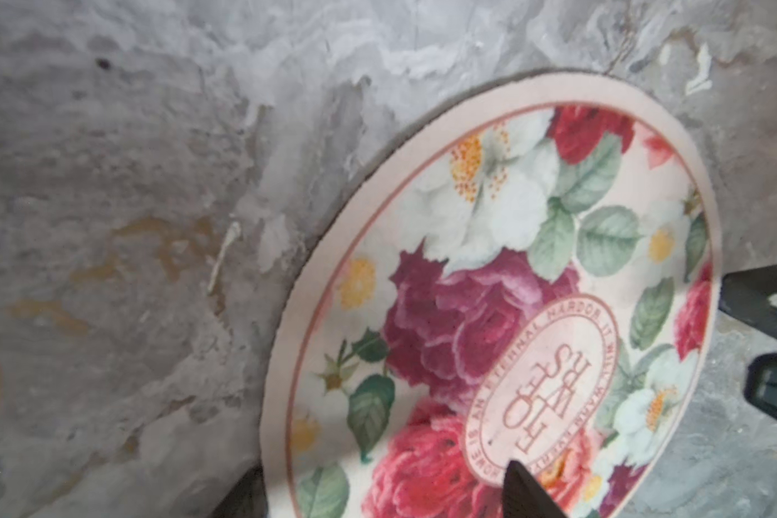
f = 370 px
What's the vertical misalignment between the gripper heading and the floral coaster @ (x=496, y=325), seen in the wrist cam in cm? Answer: Up by 2.4 centimetres.
Compute the distance along the gripper's forward axis from the finger tips to the floral coaster. Answer in cm. Answer: 2.6 centimetres.
Would you say the floral coaster is left or right of the gripper? Answer: Right.
